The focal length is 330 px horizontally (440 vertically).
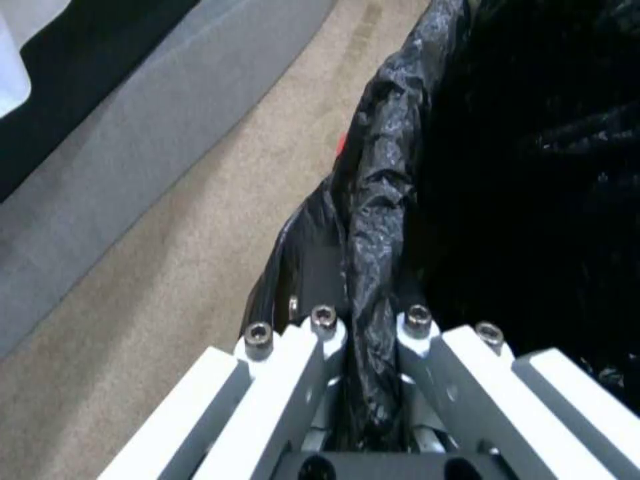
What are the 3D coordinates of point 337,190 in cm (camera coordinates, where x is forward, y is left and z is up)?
(12.8, -0.7, 1.4)

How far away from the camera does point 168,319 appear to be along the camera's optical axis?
46.5 centimetres

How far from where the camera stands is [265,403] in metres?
0.068

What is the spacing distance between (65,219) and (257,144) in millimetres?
325

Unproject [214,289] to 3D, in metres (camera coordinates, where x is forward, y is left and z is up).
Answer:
(0.491, 0.160, -0.058)

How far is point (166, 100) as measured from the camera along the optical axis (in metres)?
0.466

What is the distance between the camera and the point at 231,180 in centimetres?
58.7

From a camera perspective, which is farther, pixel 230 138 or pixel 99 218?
pixel 230 138

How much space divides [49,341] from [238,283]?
0.841ft

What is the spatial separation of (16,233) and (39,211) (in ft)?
0.090

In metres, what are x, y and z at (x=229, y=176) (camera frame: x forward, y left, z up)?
(0.590, 0.165, 0.085)

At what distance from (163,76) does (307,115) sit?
304 mm

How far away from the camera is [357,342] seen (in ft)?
0.299

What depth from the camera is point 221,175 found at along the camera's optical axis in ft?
1.934

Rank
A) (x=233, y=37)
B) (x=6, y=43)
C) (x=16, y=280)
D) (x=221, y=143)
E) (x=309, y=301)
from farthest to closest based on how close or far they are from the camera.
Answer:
(x=221, y=143) → (x=233, y=37) → (x=16, y=280) → (x=6, y=43) → (x=309, y=301)

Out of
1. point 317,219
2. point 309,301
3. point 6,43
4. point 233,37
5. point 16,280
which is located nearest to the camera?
point 309,301

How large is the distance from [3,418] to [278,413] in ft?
1.700

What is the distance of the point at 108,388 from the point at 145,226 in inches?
7.67

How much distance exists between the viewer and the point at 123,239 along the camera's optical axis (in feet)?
1.678

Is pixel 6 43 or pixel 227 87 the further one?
pixel 227 87

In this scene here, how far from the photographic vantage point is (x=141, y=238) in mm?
517

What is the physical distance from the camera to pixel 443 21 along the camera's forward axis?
0.132 meters
